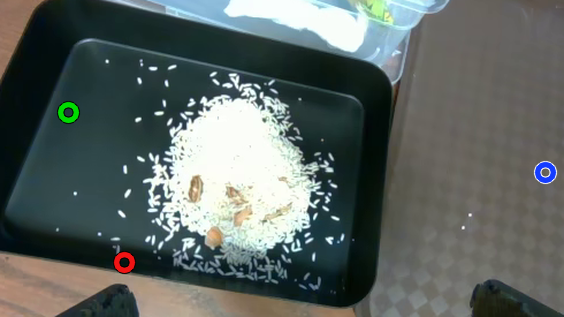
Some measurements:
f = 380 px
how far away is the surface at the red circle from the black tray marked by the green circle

0.126 meters

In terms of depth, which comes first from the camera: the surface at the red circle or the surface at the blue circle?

The surface at the red circle

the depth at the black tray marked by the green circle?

0.299 meters

